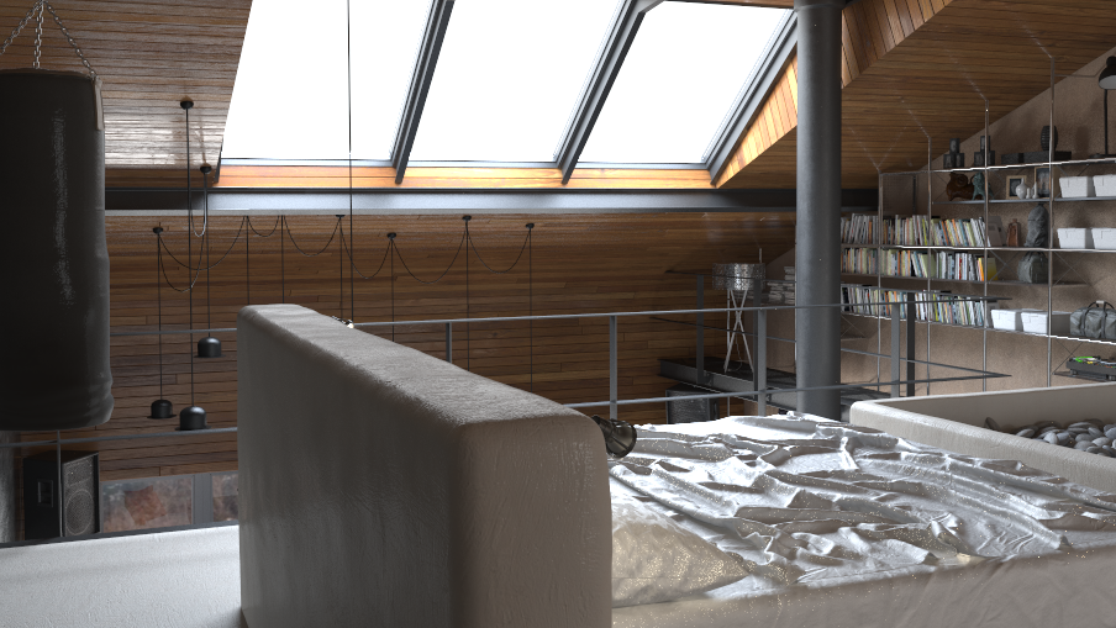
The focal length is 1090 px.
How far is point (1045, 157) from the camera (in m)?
7.462
